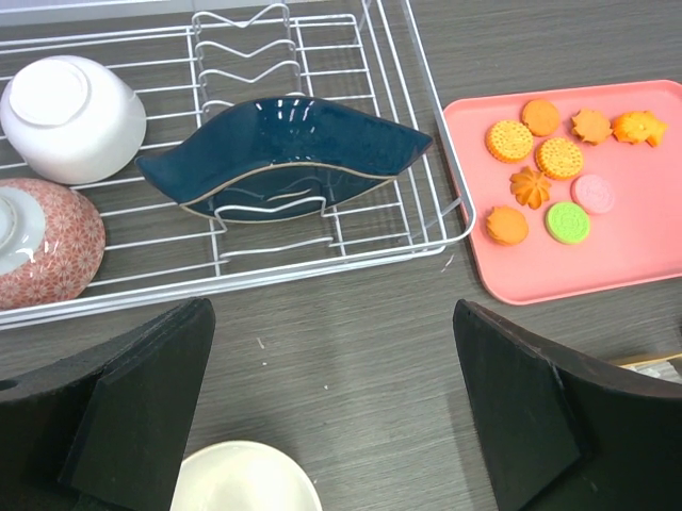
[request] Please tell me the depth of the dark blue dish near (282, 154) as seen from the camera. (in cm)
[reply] 26.2 cm.
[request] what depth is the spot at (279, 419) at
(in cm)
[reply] 34.3 cm.
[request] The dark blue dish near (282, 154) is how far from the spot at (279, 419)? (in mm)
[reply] 214 mm.
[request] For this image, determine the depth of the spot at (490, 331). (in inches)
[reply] 4.5 in.
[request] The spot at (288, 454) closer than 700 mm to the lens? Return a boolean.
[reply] True
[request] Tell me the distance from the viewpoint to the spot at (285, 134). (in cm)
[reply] 25.7 cm.
